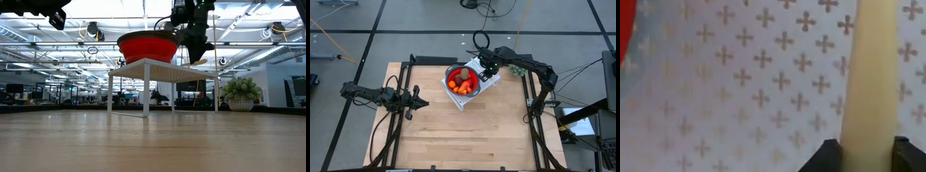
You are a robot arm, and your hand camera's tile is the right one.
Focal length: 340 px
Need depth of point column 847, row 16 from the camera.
4.9 inches
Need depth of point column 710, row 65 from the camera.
5.5 inches
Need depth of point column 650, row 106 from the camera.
5.8 inches
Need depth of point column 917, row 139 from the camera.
4.9 inches
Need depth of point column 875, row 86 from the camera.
3.8 inches
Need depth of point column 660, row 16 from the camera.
5.5 inches
